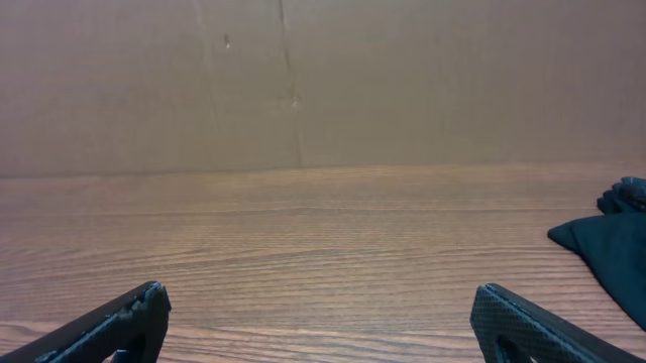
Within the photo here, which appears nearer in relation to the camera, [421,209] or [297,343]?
[297,343]

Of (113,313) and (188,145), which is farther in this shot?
(188,145)

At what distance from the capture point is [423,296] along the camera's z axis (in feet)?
1.08

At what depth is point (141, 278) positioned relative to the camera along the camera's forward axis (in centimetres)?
38.9

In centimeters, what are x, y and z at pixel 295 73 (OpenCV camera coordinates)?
(-4.3, -18.5, 56.5)

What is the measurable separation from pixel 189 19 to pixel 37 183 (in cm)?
49.3

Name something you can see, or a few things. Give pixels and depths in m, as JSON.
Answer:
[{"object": "brown cardboard wall", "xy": [302, 82], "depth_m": 0.571}]

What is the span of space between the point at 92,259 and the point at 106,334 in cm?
45.0

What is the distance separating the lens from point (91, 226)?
0.51 m

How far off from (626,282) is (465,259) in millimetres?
141

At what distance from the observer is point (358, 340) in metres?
0.29

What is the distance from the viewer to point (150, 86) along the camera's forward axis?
602mm

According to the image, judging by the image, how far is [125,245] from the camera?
0.45 metres

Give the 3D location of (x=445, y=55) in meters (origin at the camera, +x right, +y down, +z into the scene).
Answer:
(0.204, -0.202, 0.530)

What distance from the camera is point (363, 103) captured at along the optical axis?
0.58 meters

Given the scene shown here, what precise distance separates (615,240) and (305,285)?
33.8cm

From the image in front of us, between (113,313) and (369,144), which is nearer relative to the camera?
(113,313)

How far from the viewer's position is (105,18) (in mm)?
557
